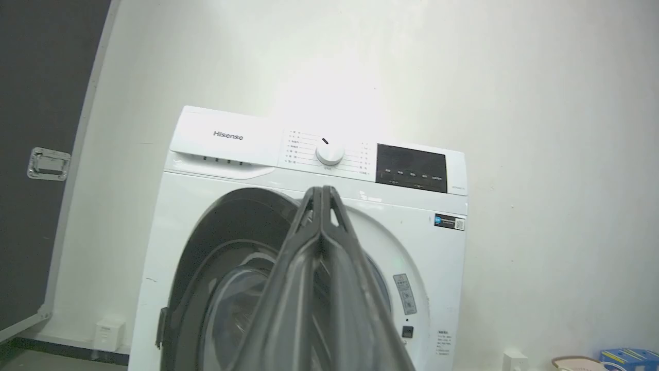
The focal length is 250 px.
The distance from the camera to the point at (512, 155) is 91.1 centimeters.
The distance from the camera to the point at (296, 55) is 89.3 centimeters.
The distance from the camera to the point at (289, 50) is 89.5 centimeters.
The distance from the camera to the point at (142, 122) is 85.7 centimeters.
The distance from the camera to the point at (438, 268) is 46.1 centimeters.
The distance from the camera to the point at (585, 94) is 95.8 centimeters.
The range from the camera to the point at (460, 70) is 93.6 centimeters.
